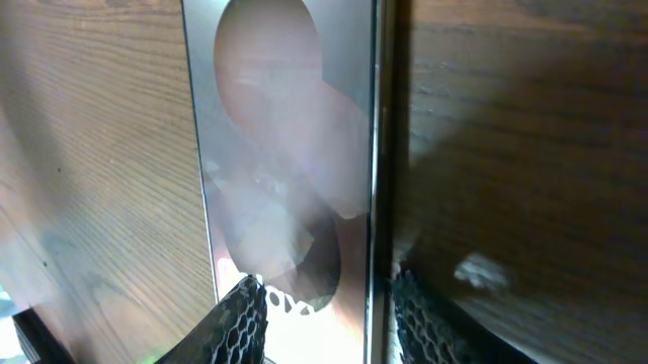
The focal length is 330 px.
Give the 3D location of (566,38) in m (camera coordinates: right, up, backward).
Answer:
(0.047, 0.027, -0.062)

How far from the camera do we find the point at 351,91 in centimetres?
8.2

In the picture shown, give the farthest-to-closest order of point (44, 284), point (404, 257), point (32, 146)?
1. point (44, 284)
2. point (32, 146)
3. point (404, 257)

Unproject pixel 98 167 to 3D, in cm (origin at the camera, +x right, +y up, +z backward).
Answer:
(-13.8, 0.8, -20.2)

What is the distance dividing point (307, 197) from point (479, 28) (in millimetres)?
61

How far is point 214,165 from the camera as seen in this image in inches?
4.82

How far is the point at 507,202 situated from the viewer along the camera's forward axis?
0.07 m

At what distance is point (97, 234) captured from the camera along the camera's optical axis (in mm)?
232

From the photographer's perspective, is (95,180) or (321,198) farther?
(95,180)

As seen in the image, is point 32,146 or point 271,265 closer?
point 271,265

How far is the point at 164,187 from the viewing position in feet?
0.53

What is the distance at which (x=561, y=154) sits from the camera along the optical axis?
6.6 centimetres

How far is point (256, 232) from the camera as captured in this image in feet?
0.38

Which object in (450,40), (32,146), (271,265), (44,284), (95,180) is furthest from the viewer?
(44,284)

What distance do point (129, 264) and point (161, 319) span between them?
0.04 meters

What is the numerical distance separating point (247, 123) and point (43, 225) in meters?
0.33

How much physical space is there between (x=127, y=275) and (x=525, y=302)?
9.12 inches

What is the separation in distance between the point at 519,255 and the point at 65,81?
251mm

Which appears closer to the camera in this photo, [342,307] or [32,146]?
[342,307]

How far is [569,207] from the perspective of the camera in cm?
6.8

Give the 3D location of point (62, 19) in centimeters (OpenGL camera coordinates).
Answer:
(-14.5, 9.0, -18.3)

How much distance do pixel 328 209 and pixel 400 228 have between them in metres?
0.02

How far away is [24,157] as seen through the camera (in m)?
0.29
